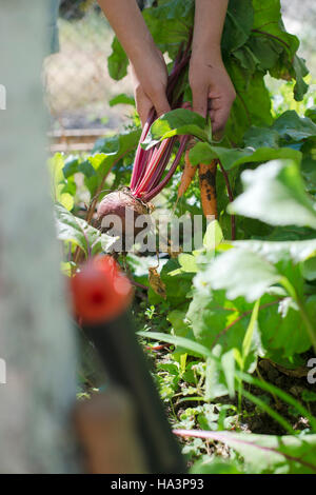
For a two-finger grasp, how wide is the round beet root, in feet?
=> 0.3
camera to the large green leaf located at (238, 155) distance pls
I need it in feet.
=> 3.7
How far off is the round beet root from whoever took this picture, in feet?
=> 4.4
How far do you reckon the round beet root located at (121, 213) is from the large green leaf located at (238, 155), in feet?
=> 1.0
